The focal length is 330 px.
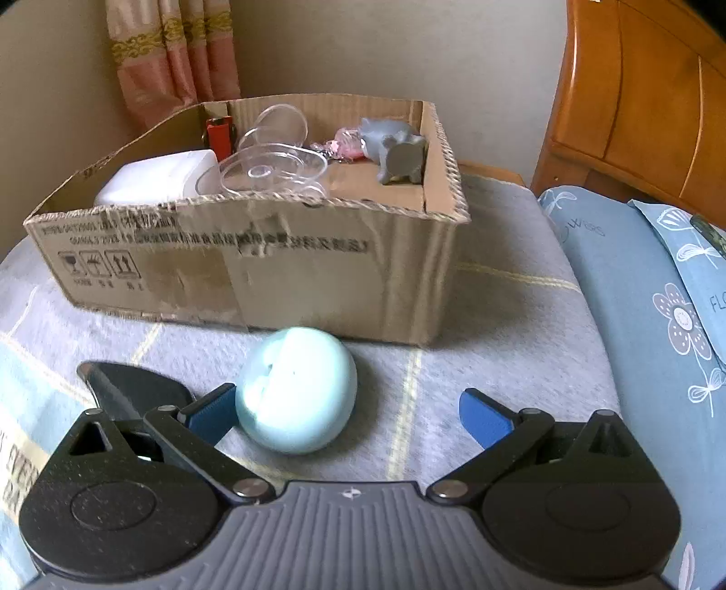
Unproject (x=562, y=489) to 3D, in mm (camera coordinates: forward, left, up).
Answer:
(49, -40, -34)

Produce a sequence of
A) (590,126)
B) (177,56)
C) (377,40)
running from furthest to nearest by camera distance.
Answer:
(377,40), (590,126), (177,56)

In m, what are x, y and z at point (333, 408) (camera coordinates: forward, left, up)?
(0.118, 0.006, -0.035)

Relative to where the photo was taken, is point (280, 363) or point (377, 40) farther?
point (377, 40)

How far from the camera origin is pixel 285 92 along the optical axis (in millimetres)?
737

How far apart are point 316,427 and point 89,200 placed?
0.228 m

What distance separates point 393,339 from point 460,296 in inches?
2.46

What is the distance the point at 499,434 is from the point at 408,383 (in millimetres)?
65

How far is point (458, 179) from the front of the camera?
0.471ft

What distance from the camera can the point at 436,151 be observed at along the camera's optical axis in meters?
0.193

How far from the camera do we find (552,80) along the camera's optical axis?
1.814 feet

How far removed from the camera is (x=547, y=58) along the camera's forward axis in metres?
0.516

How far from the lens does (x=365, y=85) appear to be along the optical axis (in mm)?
691

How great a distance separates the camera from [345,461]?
0.133m

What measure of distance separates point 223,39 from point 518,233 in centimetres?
67.1

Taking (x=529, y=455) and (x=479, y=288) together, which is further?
(x=479, y=288)

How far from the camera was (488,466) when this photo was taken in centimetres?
6.3

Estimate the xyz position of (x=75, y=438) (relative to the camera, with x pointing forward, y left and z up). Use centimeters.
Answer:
(6.1, 7.1, -3.3)

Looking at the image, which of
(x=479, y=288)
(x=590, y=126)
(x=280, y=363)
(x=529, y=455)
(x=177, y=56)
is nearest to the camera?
(x=529, y=455)

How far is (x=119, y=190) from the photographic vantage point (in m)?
0.185

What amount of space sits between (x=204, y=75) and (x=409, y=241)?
0.654 meters

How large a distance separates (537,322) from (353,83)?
769mm

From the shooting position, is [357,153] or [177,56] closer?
[357,153]
